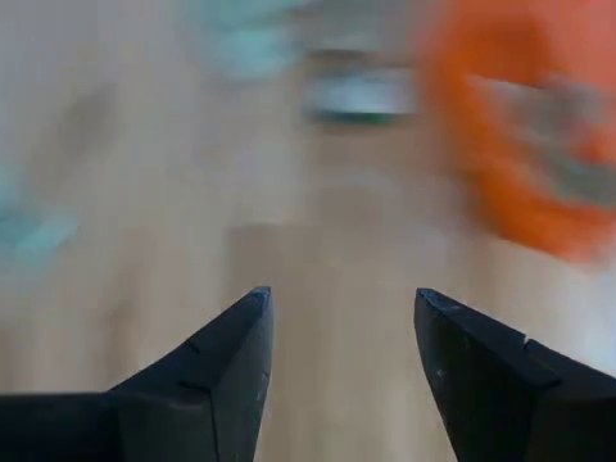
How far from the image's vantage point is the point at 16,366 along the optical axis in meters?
0.194

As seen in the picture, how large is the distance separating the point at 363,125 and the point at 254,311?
0.541 ft

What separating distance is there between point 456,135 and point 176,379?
0.719ft

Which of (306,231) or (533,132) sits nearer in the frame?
(306,231)

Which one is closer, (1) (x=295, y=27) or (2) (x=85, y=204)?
(2) (x=85, y=204)

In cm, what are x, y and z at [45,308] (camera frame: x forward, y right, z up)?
(19.8, -12.6, -3.7)

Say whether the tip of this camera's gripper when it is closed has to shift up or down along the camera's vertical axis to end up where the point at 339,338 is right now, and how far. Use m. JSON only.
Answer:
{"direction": "down", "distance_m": 0.037}

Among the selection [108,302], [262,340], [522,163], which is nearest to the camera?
[262,340]

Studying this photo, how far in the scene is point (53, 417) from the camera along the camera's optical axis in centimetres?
3.6

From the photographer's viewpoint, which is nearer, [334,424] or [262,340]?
[262,340]

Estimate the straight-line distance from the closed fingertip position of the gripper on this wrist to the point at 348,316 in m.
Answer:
0.114

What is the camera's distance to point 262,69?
0.225 meters

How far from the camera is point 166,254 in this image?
20.9 cm

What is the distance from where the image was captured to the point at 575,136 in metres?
0.239

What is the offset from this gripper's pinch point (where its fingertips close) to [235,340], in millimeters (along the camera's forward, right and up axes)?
(-33, -24, -1)

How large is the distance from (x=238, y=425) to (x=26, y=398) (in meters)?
0.044

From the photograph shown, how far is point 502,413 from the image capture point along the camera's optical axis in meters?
0.067

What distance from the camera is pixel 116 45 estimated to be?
215 mm

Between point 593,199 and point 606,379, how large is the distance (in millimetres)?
202

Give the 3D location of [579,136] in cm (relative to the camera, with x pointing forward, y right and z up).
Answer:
(23.9, 15.7, 5.4)

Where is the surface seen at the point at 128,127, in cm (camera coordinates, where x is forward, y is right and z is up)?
(21.3, -9.1, 5.3)

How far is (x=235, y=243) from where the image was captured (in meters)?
0.215

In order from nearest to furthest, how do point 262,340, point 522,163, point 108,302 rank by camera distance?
1. point 262,340
2. point 108,302
3. point 522,163

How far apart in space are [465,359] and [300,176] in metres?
0.158

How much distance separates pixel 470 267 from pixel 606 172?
0.092m

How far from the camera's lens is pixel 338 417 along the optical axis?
0.214 m

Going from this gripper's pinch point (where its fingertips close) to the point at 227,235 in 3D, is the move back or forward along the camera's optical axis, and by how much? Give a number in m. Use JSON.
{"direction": "forward", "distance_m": 0.105}
